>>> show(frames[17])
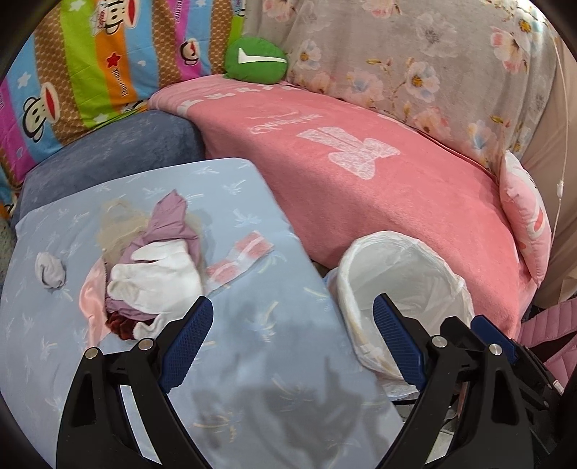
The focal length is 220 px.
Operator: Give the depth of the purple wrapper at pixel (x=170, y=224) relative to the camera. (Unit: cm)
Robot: 21.9 centimetres
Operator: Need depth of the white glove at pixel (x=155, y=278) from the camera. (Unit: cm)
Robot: 20.3 centimetres
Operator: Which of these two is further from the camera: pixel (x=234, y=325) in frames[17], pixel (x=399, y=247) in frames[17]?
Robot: pixel (x=399, y=247) in frames[17]
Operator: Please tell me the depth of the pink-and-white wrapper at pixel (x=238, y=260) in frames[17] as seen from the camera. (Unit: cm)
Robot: 28.6 centimetres
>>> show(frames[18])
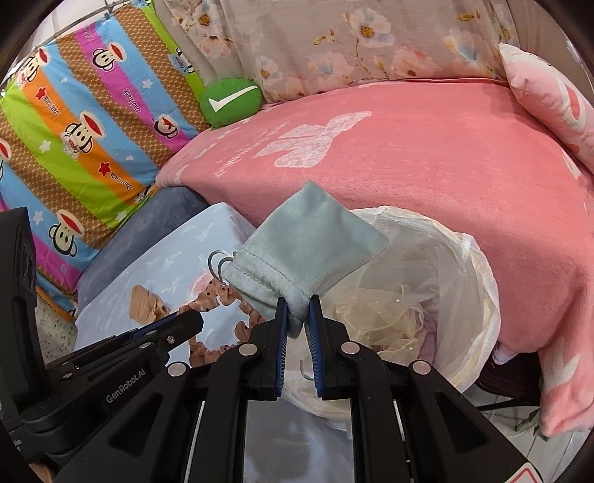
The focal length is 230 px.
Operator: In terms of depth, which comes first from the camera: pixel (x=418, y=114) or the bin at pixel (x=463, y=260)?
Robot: the bin at pixel (x=463, y=260)
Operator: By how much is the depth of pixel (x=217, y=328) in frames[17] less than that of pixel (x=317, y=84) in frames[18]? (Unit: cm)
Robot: 61.9 centimetres
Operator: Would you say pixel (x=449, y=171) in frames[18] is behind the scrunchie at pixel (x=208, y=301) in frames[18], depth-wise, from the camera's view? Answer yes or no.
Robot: yes
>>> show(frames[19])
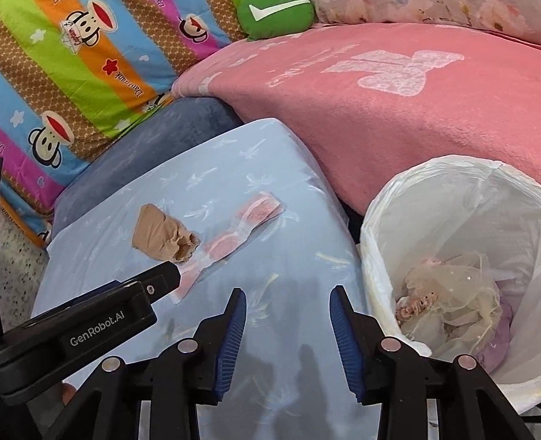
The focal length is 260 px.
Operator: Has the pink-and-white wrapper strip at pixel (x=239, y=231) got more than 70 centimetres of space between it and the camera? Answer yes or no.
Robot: no
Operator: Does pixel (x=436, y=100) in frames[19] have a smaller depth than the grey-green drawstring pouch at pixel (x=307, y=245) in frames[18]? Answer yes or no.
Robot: no
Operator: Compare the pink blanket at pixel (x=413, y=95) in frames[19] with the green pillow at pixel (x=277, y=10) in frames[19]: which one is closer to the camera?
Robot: the pink blanket
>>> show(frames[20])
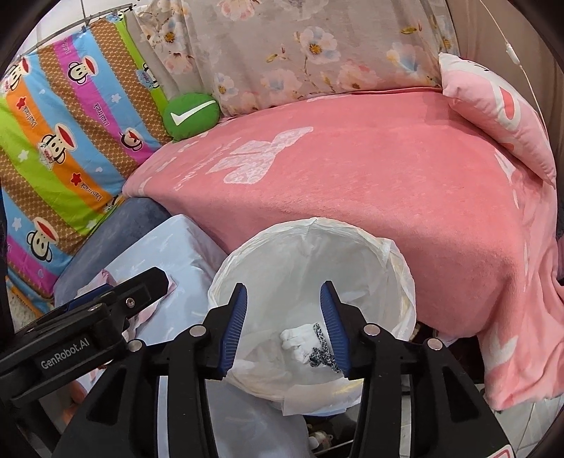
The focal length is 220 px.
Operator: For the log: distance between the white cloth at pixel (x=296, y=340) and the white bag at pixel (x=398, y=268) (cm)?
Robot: 29.1 centimetres
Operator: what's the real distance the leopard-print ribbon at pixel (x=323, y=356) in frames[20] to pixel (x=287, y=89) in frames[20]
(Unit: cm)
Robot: 101.6 centimetres
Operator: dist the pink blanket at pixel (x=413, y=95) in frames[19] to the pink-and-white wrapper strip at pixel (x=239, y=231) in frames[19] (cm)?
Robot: 29.6 centimetres
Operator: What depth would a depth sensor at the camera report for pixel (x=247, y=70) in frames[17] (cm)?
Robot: 91.2 centimetres
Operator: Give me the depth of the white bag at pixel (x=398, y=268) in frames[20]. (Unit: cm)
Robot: 21.8 centimetres
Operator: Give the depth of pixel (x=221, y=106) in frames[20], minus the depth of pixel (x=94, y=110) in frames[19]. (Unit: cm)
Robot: 28.9 centimetres
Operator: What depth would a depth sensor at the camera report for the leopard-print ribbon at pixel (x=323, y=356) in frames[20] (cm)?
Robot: 38.1 centimetres
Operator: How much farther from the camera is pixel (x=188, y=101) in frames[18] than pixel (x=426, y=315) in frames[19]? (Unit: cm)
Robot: 68.5 centimetres
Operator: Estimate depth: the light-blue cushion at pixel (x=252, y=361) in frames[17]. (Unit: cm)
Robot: 20.9 centimetres
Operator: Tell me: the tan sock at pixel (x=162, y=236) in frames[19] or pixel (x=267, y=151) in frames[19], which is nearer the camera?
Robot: the tan sock at pixel (x=162, y=236) in frames[19]
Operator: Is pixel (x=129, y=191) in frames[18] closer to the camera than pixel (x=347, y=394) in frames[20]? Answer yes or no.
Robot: no
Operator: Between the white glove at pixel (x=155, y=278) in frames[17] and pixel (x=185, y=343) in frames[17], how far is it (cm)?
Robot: 16.2 centimetres
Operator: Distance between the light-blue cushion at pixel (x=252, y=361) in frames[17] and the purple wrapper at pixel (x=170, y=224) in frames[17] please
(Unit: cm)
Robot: 17.5 centimetres
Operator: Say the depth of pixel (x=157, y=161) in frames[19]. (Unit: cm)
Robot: 70.7 centimetres
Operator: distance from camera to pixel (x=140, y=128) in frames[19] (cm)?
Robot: 91.3 centimetres
